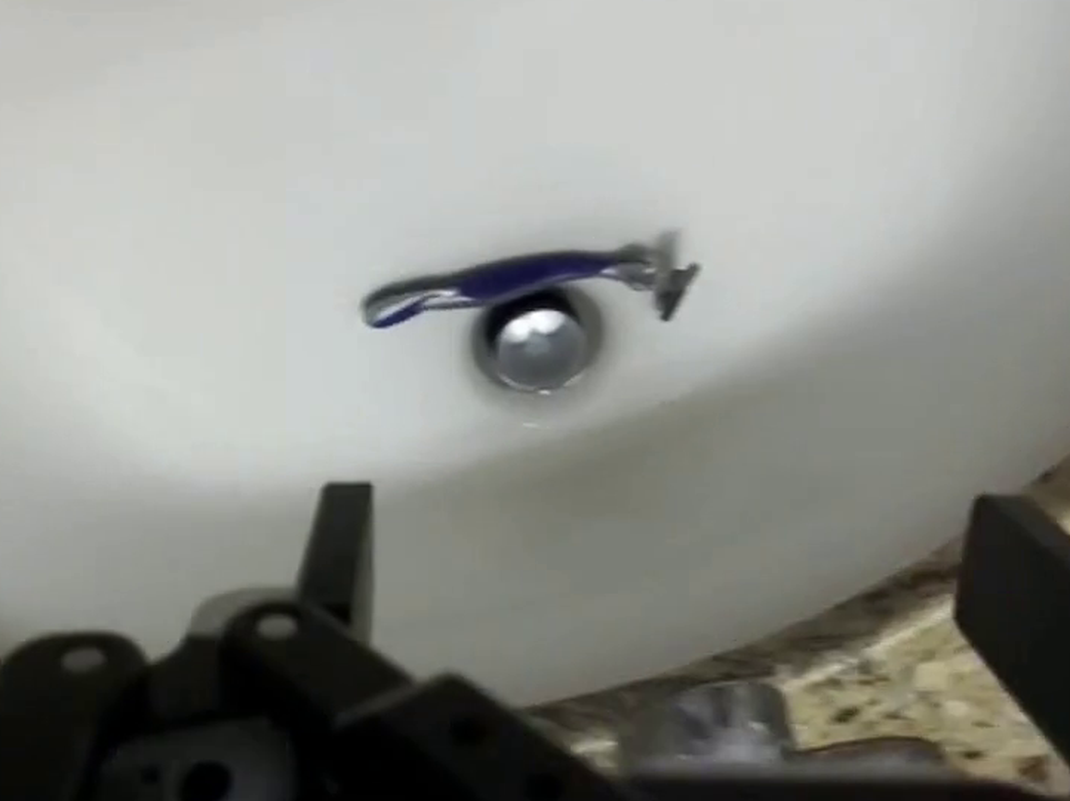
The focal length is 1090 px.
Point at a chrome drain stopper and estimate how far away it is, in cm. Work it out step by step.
Location: (538, 330)
Edge pixels: (474, 342), (599, 342)
Size in pixels = 599 - 474 = 125 px
Real size: about 5.1 cm
Distance = focal length * real size / size in pixels = 1090 * 5.1 / 125 = 44.5 cm
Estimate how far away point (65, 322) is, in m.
0.360
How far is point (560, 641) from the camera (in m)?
0.398
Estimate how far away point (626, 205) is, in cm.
40.8
